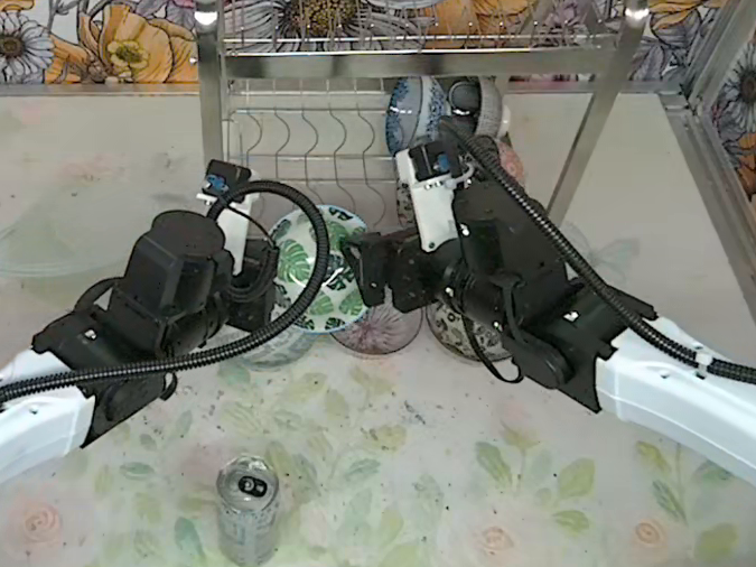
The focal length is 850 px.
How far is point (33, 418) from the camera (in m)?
0.534
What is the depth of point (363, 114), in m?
1.151
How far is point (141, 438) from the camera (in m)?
0.901
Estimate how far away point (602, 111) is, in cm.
83.5
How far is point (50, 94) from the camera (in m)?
1.251
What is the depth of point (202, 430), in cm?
91.0
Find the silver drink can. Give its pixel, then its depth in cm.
(248, 485), 72.8 cm
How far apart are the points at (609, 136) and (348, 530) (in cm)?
47.3
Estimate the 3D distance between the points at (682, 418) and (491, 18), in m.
0.735
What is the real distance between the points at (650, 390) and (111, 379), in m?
0.356
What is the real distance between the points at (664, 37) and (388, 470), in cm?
75.1
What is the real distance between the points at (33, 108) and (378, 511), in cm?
71.7
